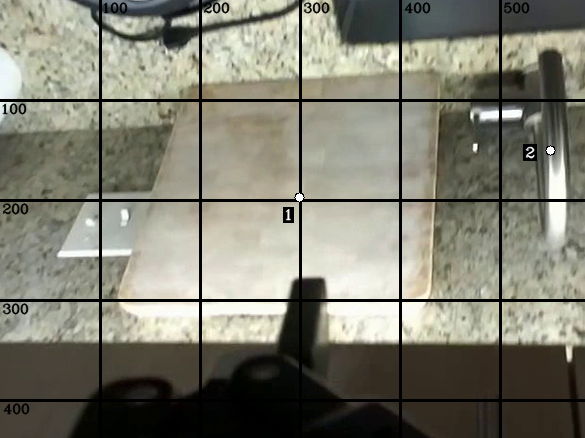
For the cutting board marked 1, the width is thirty-eight centimetres.
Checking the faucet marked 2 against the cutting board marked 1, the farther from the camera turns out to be the cutting board.
